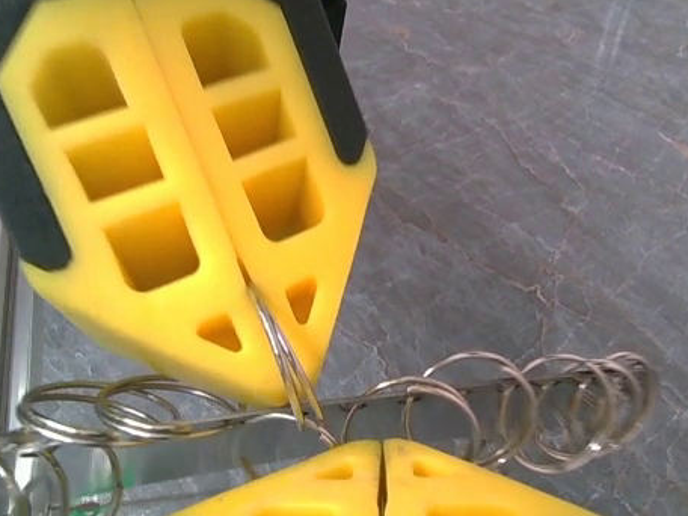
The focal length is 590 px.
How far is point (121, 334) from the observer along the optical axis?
0.082m

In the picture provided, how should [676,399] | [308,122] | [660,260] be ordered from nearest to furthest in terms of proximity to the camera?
1. [308,122]
2. [676,399]
3. [660,260]

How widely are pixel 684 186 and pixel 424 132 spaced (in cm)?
16.5

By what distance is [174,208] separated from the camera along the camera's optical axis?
84mm

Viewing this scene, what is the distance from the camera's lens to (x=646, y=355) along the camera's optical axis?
272mm

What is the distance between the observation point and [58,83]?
83 millimetres

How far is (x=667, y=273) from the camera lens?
30.2 centimetres

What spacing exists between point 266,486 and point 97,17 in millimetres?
66

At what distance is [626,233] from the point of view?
1.060ft

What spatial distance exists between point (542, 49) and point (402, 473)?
448 mm

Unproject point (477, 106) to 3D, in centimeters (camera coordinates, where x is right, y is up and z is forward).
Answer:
(9.4, 10.7, 40.7)

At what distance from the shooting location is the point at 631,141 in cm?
37.5

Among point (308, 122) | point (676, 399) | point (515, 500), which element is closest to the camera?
point (515, 500)

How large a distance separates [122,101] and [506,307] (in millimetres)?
241

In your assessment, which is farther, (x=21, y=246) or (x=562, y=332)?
(x=562, y=332)

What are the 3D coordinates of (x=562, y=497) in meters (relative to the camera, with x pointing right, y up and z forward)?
(0.088, -0.096, 0.233)

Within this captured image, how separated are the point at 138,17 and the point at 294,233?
0.040 metres

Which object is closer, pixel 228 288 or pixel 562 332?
pixel 228 288

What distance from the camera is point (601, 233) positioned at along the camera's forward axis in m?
0.324

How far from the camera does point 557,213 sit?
336mm

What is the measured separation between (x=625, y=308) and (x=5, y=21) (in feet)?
0.943

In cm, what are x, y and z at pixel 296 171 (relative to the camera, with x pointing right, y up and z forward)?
(-0.7, 1.3, 9.1)
